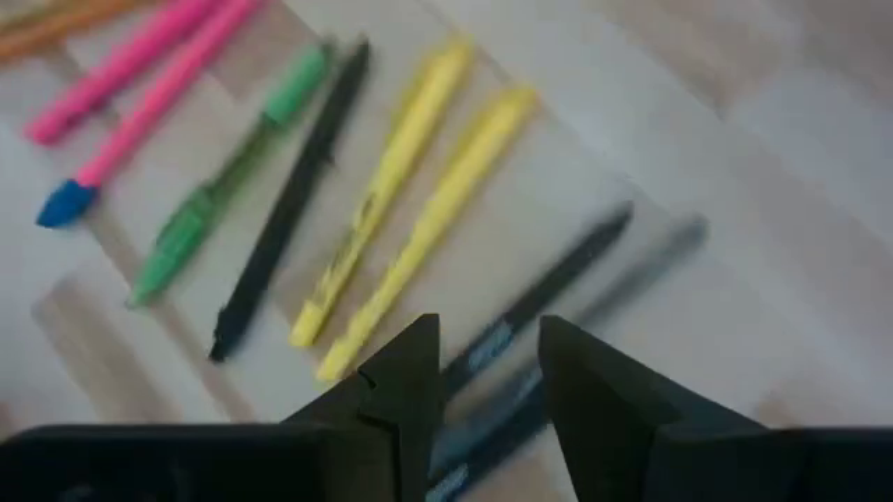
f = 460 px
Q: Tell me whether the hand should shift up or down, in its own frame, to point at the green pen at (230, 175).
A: Up.
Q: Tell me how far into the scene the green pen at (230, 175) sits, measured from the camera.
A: 187 millimetres.
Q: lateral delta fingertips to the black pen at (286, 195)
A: Left by 76 millimetres.
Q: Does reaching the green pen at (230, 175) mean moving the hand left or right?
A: Left.
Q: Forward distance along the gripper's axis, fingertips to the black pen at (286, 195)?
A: 82 millimetres.
